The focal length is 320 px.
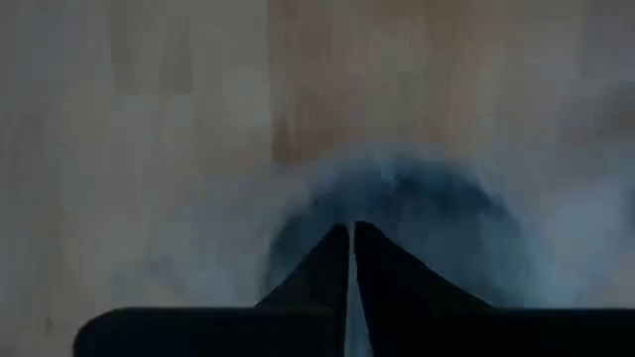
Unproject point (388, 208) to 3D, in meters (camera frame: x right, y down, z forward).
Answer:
(0.043, 0.018, 0.200)

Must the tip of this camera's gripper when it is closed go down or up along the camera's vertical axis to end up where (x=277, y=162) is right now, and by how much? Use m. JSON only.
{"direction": "up", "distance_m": 0.029}

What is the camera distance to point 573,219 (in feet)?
0.67

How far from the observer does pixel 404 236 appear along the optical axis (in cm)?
20.4

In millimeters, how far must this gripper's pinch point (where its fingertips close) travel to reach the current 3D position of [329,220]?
92

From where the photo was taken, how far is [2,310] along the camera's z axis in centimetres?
20.8

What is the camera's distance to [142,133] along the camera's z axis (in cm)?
18.7

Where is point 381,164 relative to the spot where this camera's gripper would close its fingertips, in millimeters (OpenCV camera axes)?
(27, -28, 85)

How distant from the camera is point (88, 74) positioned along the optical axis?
0.18 meters

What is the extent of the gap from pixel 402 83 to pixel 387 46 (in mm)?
22

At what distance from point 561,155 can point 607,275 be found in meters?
0.09

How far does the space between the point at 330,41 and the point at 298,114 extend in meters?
0.04

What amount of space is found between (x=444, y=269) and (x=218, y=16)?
0.671ft

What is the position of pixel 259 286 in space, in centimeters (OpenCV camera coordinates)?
(-3.9, 6.9, 20.9)

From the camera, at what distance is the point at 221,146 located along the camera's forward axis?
0.19 meters

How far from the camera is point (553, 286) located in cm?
21.4

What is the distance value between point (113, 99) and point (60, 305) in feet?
0.46

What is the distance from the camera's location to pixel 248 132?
188mm

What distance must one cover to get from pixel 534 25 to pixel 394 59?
0.265 ft

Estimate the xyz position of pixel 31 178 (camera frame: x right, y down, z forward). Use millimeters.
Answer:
(-173, -1, 191)

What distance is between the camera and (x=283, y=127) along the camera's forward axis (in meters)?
0.19

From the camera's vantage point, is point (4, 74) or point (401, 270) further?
point (4, 74)

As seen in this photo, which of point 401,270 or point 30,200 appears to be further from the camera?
point 30,200

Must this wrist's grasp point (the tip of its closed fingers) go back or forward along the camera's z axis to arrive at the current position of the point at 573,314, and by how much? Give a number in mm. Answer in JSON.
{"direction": "back", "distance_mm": 75}

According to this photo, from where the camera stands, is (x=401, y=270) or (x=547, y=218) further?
(x=547, y=218)
